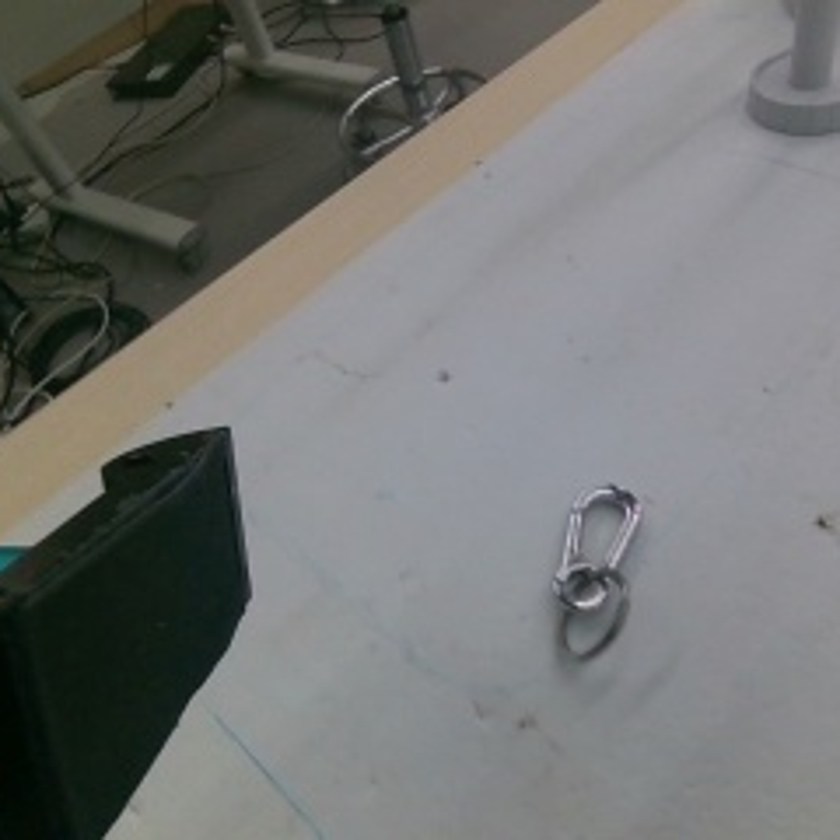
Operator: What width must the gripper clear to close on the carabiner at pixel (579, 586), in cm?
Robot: About 1.8 centimetres, judging by the image.
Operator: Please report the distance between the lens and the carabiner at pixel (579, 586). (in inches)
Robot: 9.5 inches.
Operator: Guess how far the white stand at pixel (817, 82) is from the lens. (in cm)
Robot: I'd estimate 37.1 centimetres.
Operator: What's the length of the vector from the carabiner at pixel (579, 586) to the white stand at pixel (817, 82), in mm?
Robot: About 284 millimetres apart.
